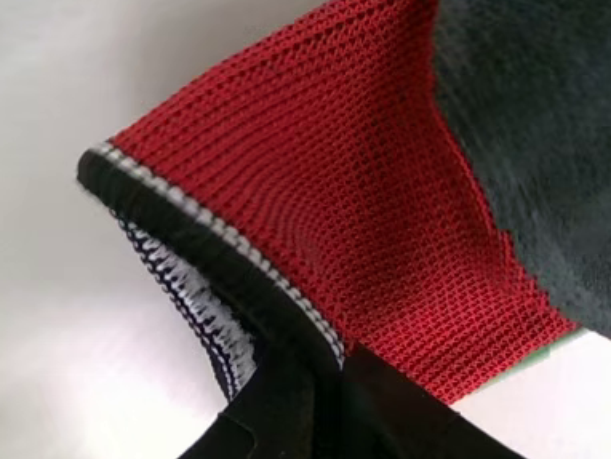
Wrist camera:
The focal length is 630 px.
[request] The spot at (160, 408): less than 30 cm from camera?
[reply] Yes
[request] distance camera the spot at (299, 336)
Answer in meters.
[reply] 0.091 m
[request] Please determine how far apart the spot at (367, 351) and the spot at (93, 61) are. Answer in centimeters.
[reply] 6.2 cm
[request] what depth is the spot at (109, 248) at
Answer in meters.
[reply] 0.106 m
